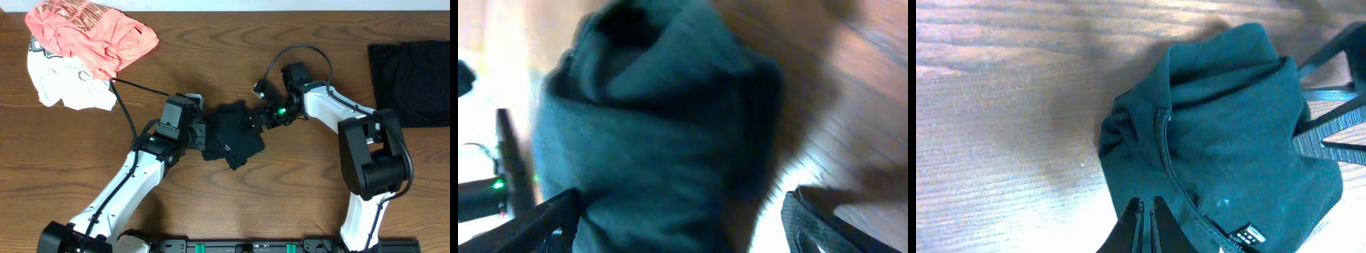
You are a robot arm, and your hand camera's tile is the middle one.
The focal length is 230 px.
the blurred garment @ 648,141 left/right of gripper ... left
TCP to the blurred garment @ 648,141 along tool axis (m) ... 0.007
